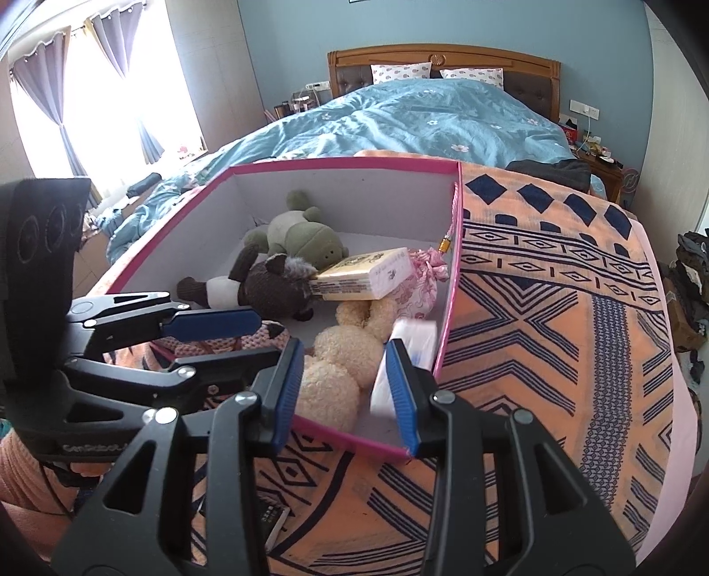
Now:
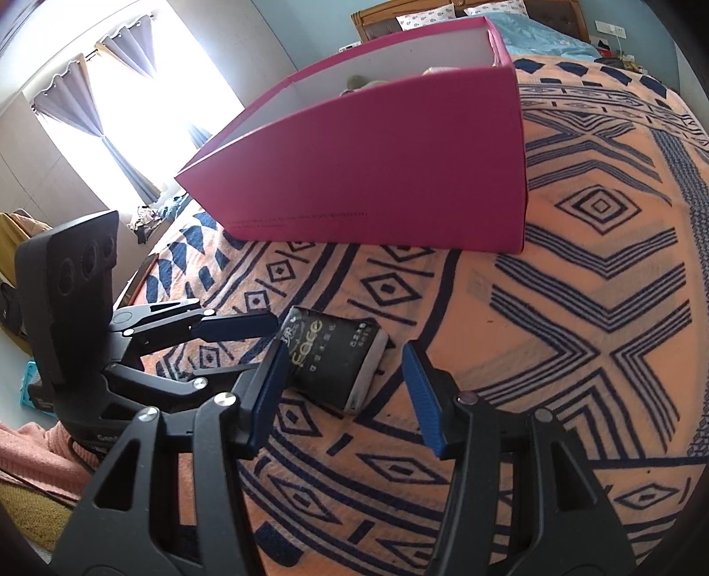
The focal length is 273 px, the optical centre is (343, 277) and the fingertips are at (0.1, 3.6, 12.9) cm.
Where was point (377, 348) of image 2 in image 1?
[282, 518]
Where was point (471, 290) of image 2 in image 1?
[355, 489]
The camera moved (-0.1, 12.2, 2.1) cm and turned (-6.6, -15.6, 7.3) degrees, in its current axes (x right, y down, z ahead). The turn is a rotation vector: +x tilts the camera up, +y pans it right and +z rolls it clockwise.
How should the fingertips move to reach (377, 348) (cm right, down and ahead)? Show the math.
In image 1: (282, 518)
Lens distortion: too large to triangulate
Depth ≈ 13.3 cm
Right of the camera = (x - centre x) * depth / focal length = (377 - 343) * 13.3 / 273 = 1.7 cm
Down from the camera = (y - centre y) * depth / focal length = (348 - 277) * 13.3 / 273 = 3.5 cm
From the fingertips = (right, down, depth) - fingertips = (1.7, 3.5, 13.3) - (0.1, 3.6, 12.9) = (1.6, -0.1, 0.4) cm
Between the fingers? yes
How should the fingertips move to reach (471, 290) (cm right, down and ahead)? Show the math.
In image 1: (355, 489)
Lens distortion: too large to triangulate
Depth ≈ 13.7 cm
Right of the camera ≈ 6.9 cm
Down from the camera ≈ 0.7 cm
From the fingertips = (right, down, depth) - fingertips = (6.9, 0.7, 13.7) - (0.1, 3.6, 12.9) = (6.8, -2.9, 0.8) cm
Between the fingers? no
